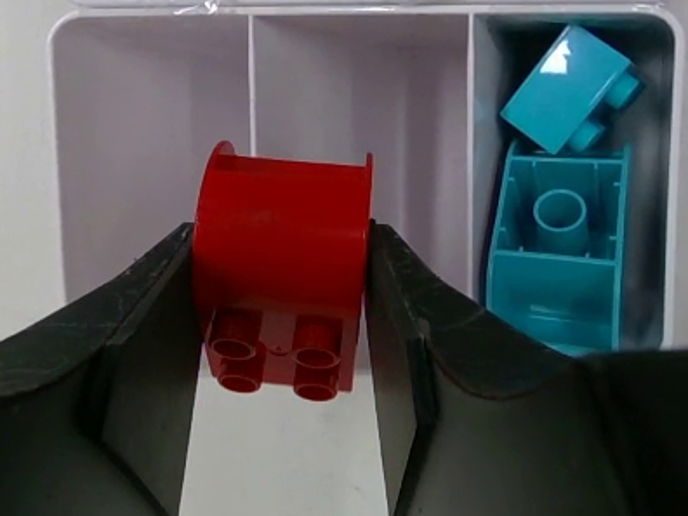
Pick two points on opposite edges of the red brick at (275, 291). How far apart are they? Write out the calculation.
Actual size: about 4.7 cm
Opposite edges: (268, 382), (287, 161)
Size in pixels = sqrt((287 - 268)^2 + (382 - 161)^2) = 222 px
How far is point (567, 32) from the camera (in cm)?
18.0
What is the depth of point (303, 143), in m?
0.194
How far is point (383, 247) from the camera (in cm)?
12.3
